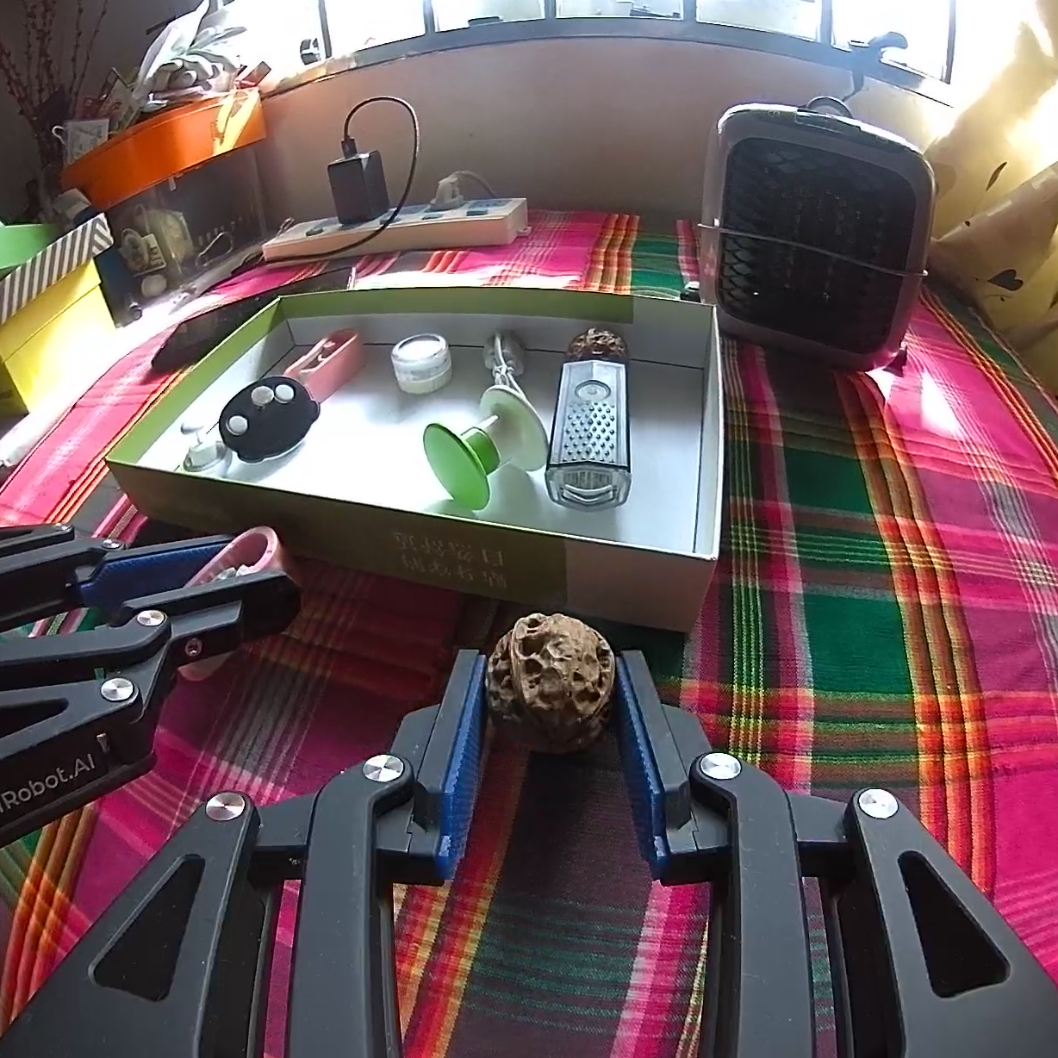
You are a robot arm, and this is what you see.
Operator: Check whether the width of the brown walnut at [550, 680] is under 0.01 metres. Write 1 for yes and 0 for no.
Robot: 0
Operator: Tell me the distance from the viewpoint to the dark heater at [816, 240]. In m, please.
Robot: Somewhere near 0.198 metres.
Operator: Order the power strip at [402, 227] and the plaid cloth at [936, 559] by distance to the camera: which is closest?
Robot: That would be the plaid cloth.
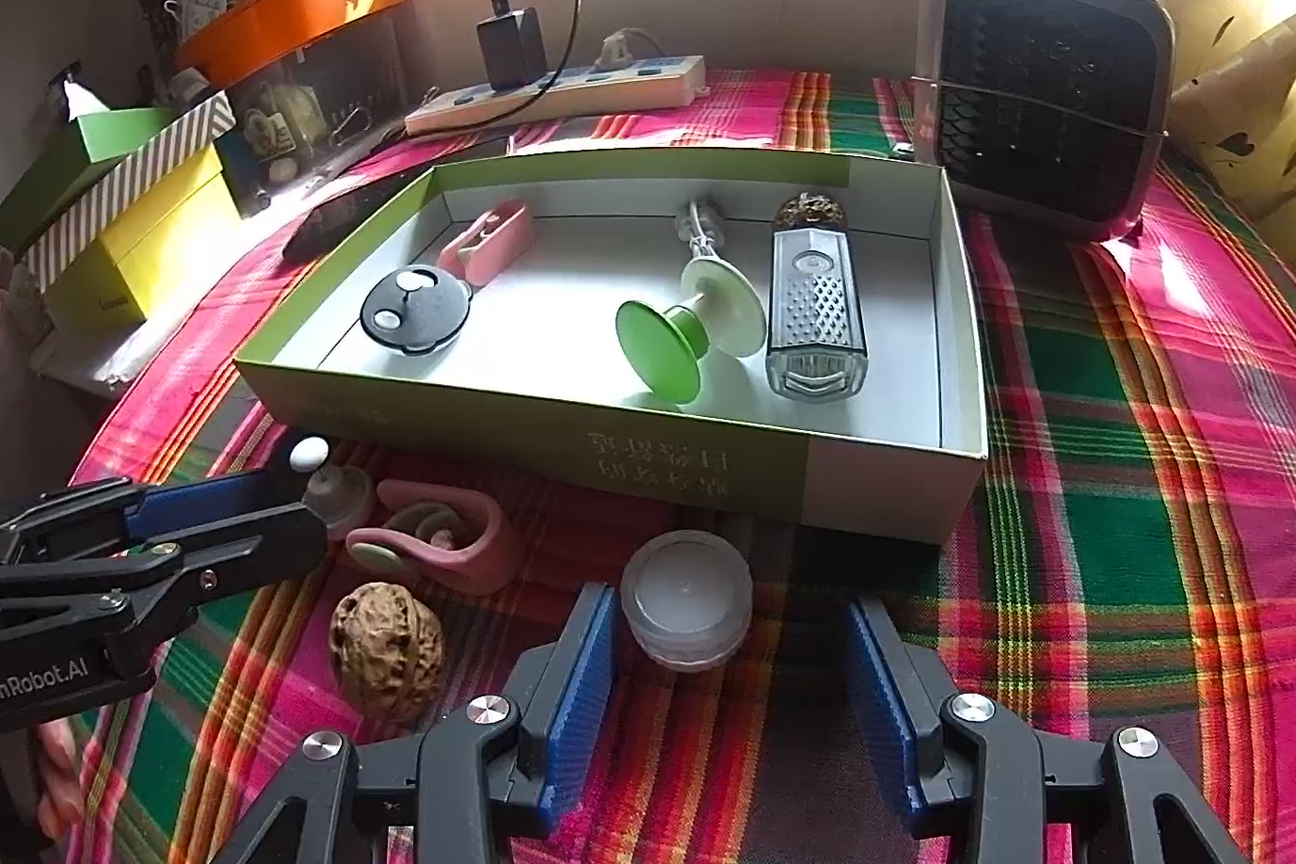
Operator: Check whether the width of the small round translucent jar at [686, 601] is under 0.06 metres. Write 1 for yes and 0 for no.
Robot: 1
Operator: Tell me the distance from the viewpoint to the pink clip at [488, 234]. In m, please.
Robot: Somewhere near 0.229 metres.
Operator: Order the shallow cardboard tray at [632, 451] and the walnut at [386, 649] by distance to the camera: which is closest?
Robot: That would be the walnut.
